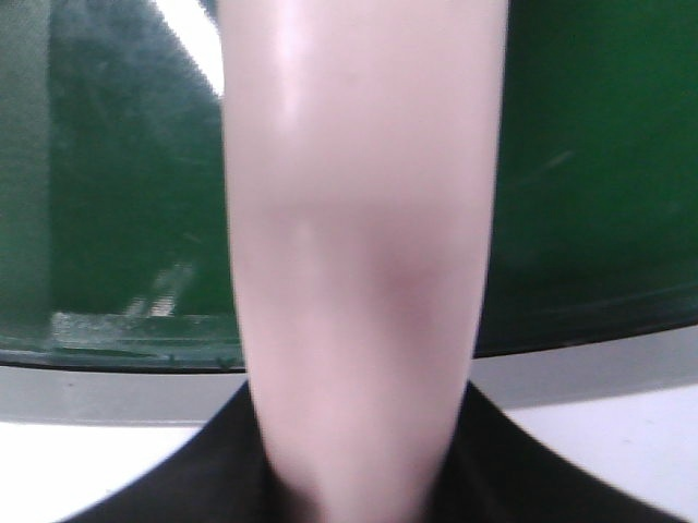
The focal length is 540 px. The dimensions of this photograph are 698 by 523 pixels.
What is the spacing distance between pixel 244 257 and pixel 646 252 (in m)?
0.116

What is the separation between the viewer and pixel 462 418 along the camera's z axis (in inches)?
3.33

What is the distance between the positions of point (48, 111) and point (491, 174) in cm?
11.2

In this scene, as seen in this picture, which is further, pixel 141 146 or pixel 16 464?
pixel 16 464

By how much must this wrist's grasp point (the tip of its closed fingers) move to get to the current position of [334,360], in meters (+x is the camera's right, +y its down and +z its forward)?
(-0.002, -0.012, -0.040)

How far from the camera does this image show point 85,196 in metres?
0.143

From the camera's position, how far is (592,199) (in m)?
0.142

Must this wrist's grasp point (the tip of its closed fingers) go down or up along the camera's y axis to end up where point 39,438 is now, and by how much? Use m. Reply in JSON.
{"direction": "down", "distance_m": 0.031}

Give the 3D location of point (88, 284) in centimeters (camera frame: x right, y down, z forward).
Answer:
(-7.2, 1.2, 15.1)

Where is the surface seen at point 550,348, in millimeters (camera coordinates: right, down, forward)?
(57, 30, 154)

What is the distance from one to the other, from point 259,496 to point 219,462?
10 millimetres

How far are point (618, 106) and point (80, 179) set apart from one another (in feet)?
0.452

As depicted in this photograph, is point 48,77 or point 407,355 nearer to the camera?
point 407,355

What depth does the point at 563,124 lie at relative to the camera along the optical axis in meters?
0.136

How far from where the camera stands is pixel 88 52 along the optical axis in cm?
13.0

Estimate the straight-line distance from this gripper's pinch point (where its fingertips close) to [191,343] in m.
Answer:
0.057

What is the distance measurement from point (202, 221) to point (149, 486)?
8.6cm

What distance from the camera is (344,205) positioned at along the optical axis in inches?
2.85

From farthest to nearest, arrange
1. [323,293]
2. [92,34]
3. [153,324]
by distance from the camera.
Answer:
[153,324] > [92,34] > [323,293]

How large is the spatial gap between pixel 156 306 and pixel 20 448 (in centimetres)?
6.7

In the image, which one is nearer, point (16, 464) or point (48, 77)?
point (48, 77)

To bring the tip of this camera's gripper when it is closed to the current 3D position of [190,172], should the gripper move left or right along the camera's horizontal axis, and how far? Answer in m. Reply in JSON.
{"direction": "left", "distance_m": 0.041}

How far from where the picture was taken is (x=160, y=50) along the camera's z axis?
0.426 feet

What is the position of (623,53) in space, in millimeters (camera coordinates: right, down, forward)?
(65, -45, 129)

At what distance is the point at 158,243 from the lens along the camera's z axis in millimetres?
146

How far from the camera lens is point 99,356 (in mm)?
156

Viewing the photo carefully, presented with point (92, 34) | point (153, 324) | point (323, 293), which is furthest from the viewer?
point (153, 324)
